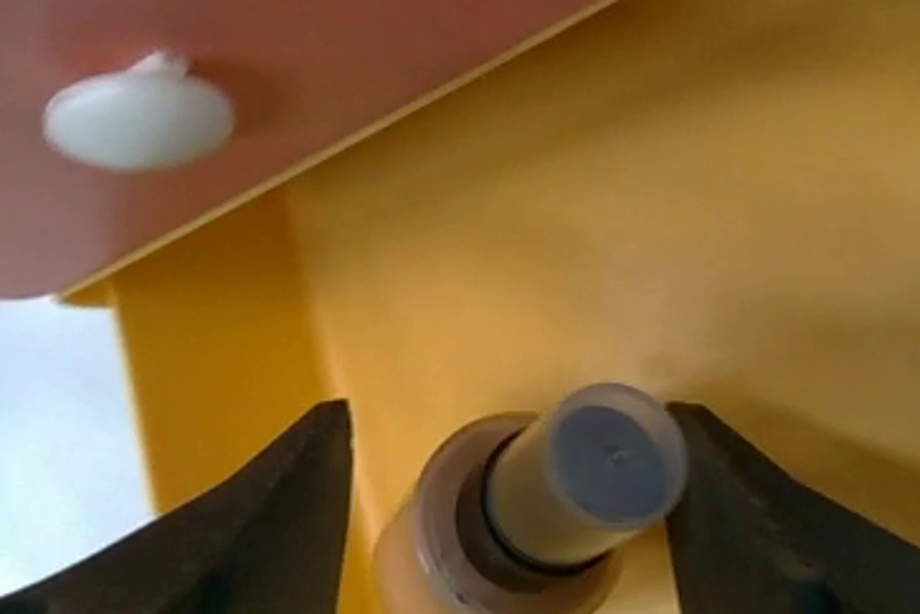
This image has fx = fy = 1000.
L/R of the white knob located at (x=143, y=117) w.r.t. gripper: left
